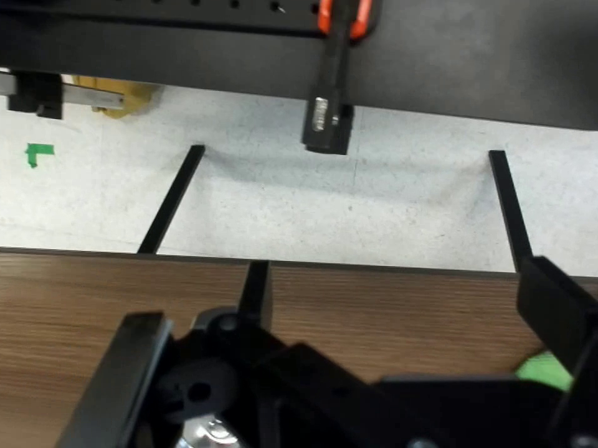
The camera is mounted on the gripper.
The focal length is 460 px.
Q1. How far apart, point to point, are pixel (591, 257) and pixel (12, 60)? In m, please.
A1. 1.097 metres.

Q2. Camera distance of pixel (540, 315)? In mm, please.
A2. 143 millimetres.

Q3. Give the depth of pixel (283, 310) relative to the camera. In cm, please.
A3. 35.7 centimetres.

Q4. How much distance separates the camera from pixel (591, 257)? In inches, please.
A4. 39.1 inches.

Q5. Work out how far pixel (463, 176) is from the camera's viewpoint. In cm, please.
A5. 101.3 centimetres.

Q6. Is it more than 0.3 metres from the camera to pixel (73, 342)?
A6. Yes.

